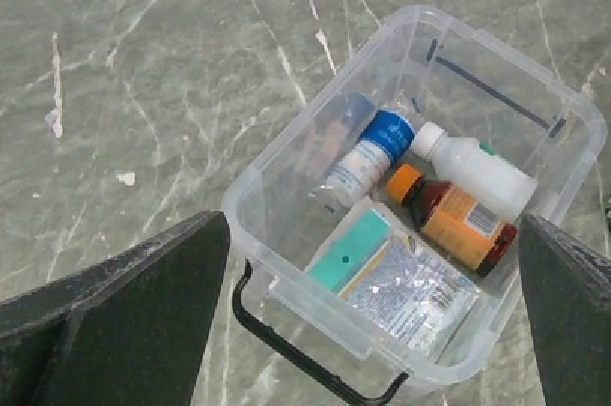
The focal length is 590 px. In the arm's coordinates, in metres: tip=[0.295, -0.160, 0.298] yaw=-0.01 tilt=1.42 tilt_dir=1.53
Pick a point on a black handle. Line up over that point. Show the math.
Black handle: at (351, 400)
Spot straight below the gripper: (327, 385)
Error right in the image ≈ 0.013 m
Error up in the image ≈ -0.008 m
Image right, in the arm's axes = (cos(yaw), sin(yaw)) = (cos(-0.01), sin(-0.01)) = (1.000, -0.010)
Image up, in the arm's axes = (-sin(yaw), cos(yaw)) = (0.010, 1.000)
Move = error right × image right + error up × image up = 0.013 × (1.000, -0.010) + (-0.008) × (0.010, 1.000) = (0.013, -0.008) m
Target = tip + move = (0.295, -0.160) + (0.013, -0.008) = (0.308, -0.168) m
Distance to move = √(0.013² + (-0.008)²) = 0.015 m
Lined up to begin with (within 0.02 m)? 0.015 < 0.02, so yes
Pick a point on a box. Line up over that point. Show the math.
Box: at (423, 62)
Spot straight below the gripper: (327, 385)
Error right in the image ≈ 0.056 m
Error up in the image ≈ 0.238 m
Image right, in the arm's axes = (cos(yaw), sin(yaw)) = (cos(-0.01), sin(-0.01)) = (1.000, -0.010)
Image up, in the arm's axes = (-sin(yaw), cos(yaw)) = (0.010, 1.000)
Move = error right × image right + error up × image up = 0.056 × (1.000, -0.010) + 0.238 × (0.010, 1.000) = (0.058, 0.237) m
Target = tip + move = (0.295, -0.160) + (0.058, 0.237) = (0.353, 0.077) m
Distance to move = √(0.058² + 0.237²) = 0.244 m
Lined up to begin with (within 0.02 m)? 0.244 ≥ 0.02, so no
